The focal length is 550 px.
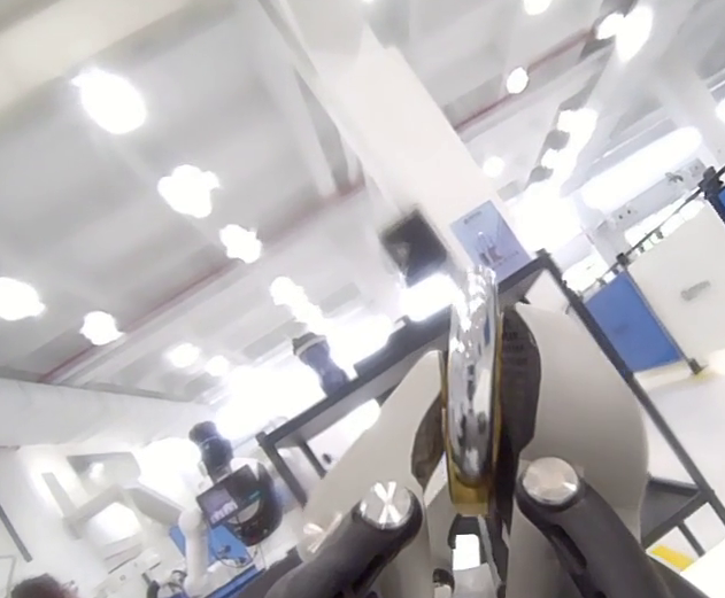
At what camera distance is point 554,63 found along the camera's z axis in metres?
5.04

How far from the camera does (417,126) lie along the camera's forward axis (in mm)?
3366

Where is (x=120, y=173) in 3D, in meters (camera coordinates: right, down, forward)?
(-1.647, -0.839, 4.314)

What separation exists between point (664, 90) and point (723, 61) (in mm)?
819

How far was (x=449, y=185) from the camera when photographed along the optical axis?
3.35m

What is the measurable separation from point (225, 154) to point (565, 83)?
123.87 inches

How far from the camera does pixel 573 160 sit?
5426mm

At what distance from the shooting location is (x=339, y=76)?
3422mm

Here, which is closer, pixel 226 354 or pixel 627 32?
pixel 627 32

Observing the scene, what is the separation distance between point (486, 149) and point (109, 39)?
3.32 metres

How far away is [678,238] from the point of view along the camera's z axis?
3.28 meters

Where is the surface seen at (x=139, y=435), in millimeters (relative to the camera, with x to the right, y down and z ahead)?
(-2307, 1442, 6173)

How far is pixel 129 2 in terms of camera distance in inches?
129.23

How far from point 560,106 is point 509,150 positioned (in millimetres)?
669

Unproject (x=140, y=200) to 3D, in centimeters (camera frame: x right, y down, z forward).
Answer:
(-160.9, -70.1, 456.8)

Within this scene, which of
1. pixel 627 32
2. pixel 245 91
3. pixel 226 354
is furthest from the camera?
pixel 226 354

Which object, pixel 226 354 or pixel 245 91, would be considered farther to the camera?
pixel 226 354

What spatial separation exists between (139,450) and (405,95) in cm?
474.7

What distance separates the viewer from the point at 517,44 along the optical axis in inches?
185.75

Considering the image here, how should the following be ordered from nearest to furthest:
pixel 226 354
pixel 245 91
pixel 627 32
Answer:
1. pixel 245 91
2. pixel 627 32
3. pixel 226 354

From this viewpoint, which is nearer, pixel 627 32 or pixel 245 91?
pixel 245 91

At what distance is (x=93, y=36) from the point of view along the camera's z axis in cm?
328.5

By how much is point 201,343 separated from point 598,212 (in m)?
4.22
